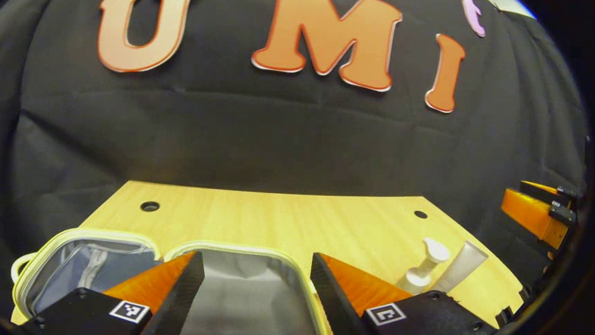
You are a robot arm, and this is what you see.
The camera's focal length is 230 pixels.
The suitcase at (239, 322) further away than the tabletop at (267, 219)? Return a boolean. False
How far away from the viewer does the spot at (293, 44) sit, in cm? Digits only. 47.1
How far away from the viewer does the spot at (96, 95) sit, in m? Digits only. 0.413
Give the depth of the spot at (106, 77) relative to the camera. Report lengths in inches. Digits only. 15.8
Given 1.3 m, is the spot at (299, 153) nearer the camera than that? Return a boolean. True
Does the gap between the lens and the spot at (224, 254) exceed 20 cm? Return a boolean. True
